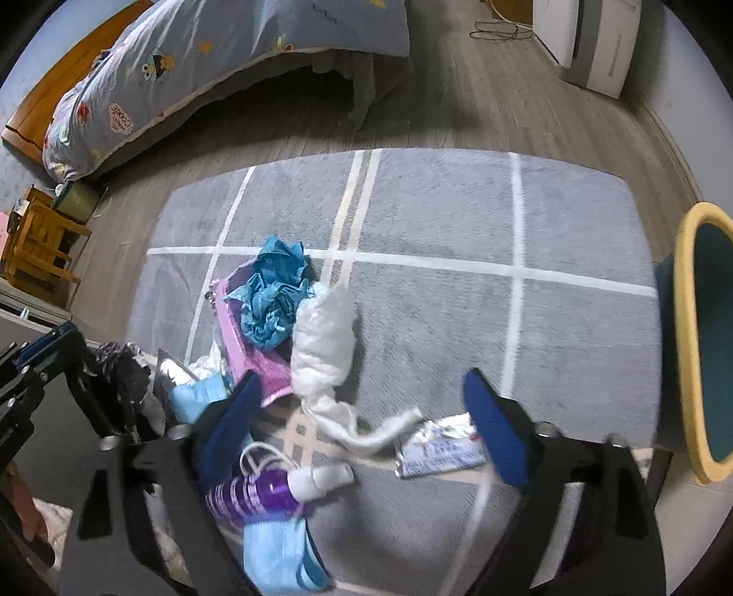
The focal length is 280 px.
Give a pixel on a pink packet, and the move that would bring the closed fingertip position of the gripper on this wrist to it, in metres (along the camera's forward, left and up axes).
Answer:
[250, 358], offset (0.038, 0.073, 0.000)

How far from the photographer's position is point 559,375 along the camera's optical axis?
13.9cm

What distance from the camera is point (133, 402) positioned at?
113mm

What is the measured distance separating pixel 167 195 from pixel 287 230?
0.779 metres

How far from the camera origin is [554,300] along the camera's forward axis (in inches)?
5.98

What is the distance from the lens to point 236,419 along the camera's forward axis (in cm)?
8.4

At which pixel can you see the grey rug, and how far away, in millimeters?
(435, 206), 192 millimeters

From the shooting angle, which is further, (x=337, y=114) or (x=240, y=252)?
(x=337, y=114)

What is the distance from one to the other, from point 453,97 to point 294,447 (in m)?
0.738

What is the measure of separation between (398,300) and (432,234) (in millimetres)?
53

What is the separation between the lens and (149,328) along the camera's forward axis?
0.233 m

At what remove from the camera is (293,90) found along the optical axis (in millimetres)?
681

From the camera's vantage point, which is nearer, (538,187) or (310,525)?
(310,525)

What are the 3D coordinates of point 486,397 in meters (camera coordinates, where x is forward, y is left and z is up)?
(0.088, -0.043, -0.034)

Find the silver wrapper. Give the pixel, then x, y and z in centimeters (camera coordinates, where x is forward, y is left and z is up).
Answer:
(442,452), at (14.4, -4.7, -9.0)

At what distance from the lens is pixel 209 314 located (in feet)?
0.708

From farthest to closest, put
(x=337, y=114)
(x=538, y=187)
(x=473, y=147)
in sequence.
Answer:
1. (x=337, y=114)
2. (x=473, y=147)
3. (x=538, y=187)

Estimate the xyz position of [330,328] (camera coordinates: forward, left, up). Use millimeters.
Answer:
(154, 18, -15)

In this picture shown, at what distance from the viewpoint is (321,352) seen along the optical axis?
0.151 m

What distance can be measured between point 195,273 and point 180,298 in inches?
1.17
